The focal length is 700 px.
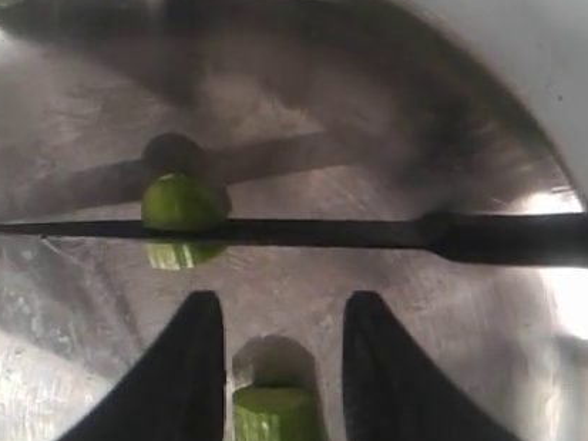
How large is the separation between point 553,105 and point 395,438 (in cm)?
16.3

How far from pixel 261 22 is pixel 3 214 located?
0.280 feet

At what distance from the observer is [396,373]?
0.298 feet

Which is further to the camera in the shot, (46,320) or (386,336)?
(46,320)

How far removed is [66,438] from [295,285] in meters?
0.12

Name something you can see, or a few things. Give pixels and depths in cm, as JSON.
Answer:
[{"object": "knife", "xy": [392, 232], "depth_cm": 19.7}]

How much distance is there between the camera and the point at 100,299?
0.615ft

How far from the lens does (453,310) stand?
0.21 m

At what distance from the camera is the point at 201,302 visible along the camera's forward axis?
0.383 ft

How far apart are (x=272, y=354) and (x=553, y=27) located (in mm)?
131

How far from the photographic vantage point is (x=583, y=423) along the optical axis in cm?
21.7

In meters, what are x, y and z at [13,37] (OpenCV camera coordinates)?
(-0.073, -0.048, 0.178)

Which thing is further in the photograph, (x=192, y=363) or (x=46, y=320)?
(x=46, y=320)

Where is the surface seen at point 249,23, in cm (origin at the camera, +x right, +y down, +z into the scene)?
(-1.2, -5.4, 18.8)

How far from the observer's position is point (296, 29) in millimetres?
190

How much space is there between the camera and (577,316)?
21.3 cm

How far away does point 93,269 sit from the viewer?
0.19 metres
